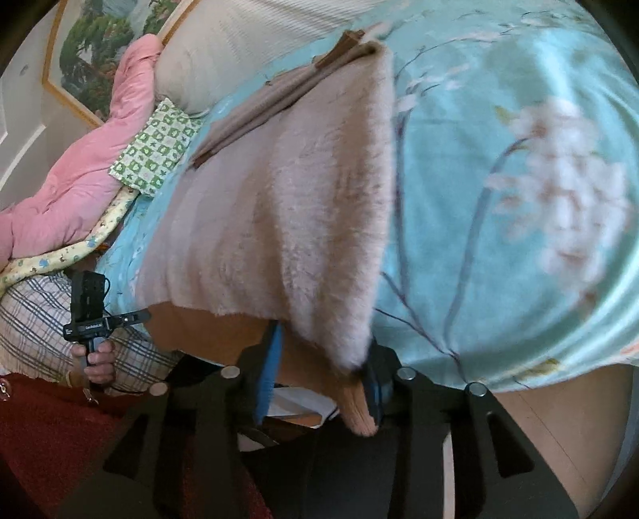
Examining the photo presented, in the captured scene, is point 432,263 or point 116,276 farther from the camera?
point 116,276

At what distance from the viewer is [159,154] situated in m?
0.643

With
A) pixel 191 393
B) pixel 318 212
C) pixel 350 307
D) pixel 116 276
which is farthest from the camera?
pixel 116 276

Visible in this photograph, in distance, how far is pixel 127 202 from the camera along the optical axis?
0.654 meters

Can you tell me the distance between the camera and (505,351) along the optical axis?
84 mm

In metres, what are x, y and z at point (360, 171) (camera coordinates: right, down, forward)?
(0.021, -0.045, 0.111)

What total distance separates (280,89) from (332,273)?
1.002 feet

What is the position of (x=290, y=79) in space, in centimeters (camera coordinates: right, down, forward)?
(-4.0, -26.9, 28.1)

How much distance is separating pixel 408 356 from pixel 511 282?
0.209 feet

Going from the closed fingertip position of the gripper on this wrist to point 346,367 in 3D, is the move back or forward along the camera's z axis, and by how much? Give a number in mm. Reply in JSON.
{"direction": "back", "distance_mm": 34}

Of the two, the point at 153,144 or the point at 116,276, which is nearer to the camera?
the point at 116,276

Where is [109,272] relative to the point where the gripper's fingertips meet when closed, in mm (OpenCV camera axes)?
(-617, -12, 400)

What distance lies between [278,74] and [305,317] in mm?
632

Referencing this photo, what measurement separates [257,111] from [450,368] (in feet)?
1.170

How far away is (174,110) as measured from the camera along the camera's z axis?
65.7 cm

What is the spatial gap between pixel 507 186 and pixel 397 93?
0.097 m

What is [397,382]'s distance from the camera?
0.074m

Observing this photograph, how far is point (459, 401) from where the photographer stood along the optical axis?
64 mm

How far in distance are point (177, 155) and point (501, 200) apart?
0.889 m

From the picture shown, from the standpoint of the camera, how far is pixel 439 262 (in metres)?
0.098

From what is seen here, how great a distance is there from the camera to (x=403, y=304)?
0.109 metres

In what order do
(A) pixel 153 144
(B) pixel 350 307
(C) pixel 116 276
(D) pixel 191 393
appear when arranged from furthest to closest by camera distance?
(A) pixel 153 144
(C) pixel 116 276
(B) pixel 350 307
(D) pixel 191 393

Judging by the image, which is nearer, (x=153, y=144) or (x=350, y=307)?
(x=350, y=307)

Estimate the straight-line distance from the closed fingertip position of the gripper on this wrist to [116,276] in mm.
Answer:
645

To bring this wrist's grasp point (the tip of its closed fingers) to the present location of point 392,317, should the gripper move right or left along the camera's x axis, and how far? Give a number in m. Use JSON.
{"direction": "right", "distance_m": 0.035}

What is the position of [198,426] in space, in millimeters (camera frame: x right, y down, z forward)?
(-34, 46, 52)

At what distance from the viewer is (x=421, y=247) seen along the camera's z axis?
102 mm
